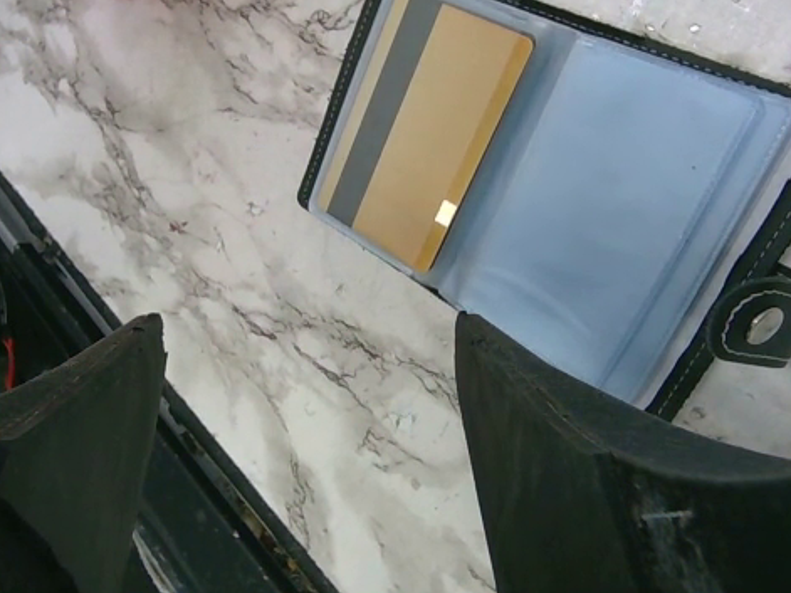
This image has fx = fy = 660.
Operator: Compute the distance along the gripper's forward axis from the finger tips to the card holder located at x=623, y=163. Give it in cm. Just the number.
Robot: 5.7
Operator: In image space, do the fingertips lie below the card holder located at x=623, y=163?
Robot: yes
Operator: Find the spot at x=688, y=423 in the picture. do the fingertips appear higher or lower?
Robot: higher
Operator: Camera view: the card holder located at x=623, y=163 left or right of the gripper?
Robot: right
